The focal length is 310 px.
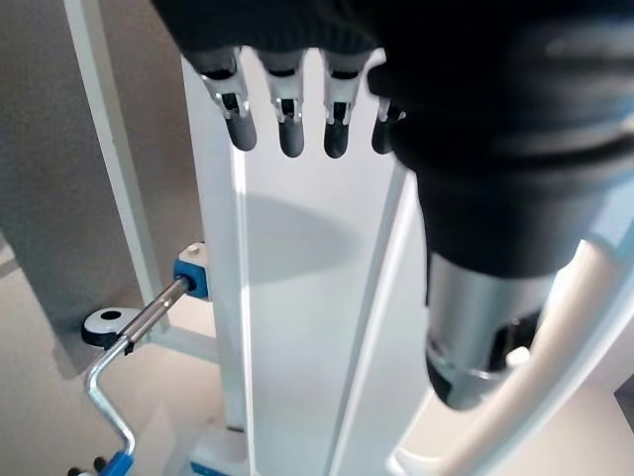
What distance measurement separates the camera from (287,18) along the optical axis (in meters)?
0.065

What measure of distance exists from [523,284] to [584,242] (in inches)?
8.03

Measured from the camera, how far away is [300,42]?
2.76 inches

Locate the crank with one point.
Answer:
(97, 390)

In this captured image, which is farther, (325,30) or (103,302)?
(103,302)

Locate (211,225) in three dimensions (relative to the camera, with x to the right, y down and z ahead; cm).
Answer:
(-10.0, -2.8, 27.9)

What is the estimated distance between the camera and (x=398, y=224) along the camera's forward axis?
232mm

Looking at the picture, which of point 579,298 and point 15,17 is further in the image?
point 15,17

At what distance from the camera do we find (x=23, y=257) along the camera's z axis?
1.594 ft

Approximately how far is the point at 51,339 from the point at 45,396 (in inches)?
4.55

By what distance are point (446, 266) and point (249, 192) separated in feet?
0.679

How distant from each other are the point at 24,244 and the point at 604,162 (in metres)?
0.668

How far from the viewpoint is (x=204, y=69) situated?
0.100m

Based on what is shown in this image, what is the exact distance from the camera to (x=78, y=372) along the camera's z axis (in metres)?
0.621

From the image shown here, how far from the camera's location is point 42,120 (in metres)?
0.455

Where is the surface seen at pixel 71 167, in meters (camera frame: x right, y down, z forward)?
(-0.410, -0.147, 0.508)

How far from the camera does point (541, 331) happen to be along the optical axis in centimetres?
25.9

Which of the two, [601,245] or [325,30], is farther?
[601,245]
